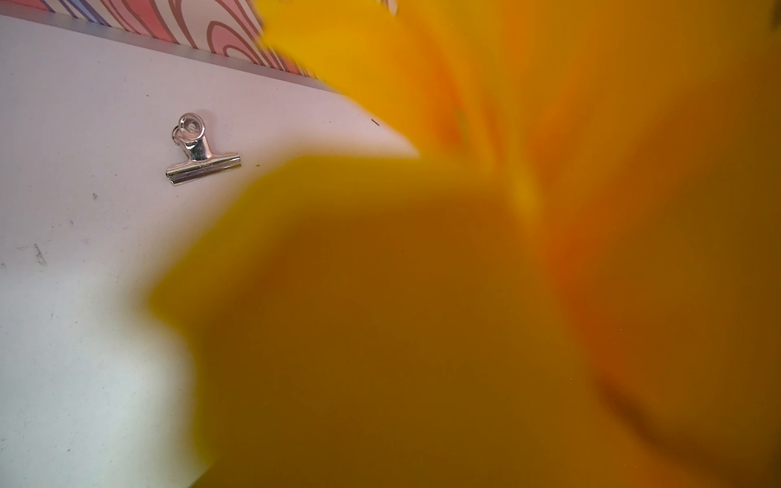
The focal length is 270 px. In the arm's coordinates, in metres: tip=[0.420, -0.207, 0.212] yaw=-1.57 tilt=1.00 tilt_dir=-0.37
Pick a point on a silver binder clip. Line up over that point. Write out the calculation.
Silver binder clip: at (204, 163)
Where the gripper would land: (284, 383)
Offset right in the image ≈ -0.107 m
Offset up in the image ≈ 0.188 m
Image right, in the arm's axes = (cos(yaw), sin(yaw)) = (cos(-1.57), sin(-1.57)) = (0.001, -1.000)
Image up, in the arm's axes = (-sin(yaw), cos(yaw)) = (1.000, 0.001)
Move = offset right × image right + offset up × image up = -0.107 × (0.001, -1.000) + 0.188 × (1.000, 0.001) = (0.188, 0.107) m
Goal = tip + move = (0.420, -0.207) + (0.188, 0.107) = (0.608, -0.100) m
Length of the move = √(0.188² + 0.107²) = 0.216 m
Lined up before the move (within 0.02 m)? 0.216 ≥ 0.02, so no
